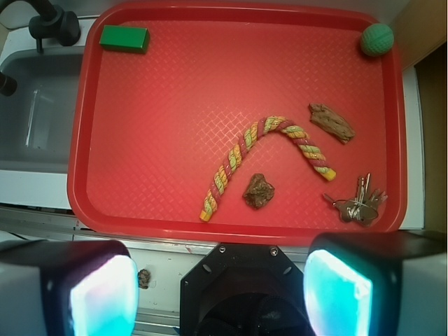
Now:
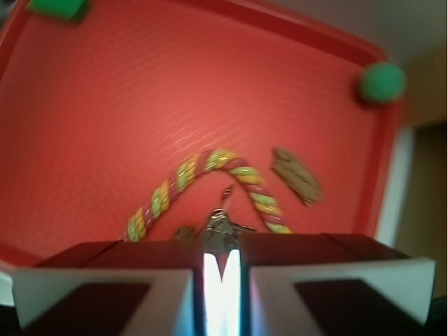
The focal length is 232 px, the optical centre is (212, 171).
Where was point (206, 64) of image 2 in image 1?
[244, 57]
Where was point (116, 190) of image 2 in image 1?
[200, 159]
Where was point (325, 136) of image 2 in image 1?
[345, 89]
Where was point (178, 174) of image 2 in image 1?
[245, 137]
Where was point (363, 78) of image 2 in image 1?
[363, 40]
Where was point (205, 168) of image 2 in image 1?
[263, 130]
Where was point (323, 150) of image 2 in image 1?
[346, 99]
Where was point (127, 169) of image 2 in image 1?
[204, 142]
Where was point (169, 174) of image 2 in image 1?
[237, 139]
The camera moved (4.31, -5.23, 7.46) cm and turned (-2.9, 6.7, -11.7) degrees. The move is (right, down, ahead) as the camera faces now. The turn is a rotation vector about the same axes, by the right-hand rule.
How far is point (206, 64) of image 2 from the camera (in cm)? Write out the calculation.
Match in image 1: (244, 57)
Lens distortion: small
Corrected for the turn = (244, 57) rotated by (2.9, -6.7, 11.7) degrees = (241, 50)
Shift in x = 241 - 206 = 35 px
Pixels from centre = 241 - 212 = 29 px
Depth = (focal length · move right - pixels from centre · move ahead) / shift = (232 · 4.31 - 29 · 7.46) / 35 = (999.92 - 216.34) / 35 = 783.58 / 35 = 22.4 cm
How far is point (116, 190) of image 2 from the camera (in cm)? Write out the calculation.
Match in image 1: (200, 159)
Lens distortion: small
Corrected for the turn = (200, 159) rotated by (2.9, -6.7, 11.7) degrees = (177, 142)
Shift in x = 177 - 116 = 61 px
Pixels from centre = 177 - 212 = -35 px
Depth = (focal length · move right - pixels from centre · move ahead) / shift = (232 · 4.31 - (-35) · 7.46) / 61 = (999.92 - (-261.1)) / 61 = 1261.02 / 61 = 20.7 cm
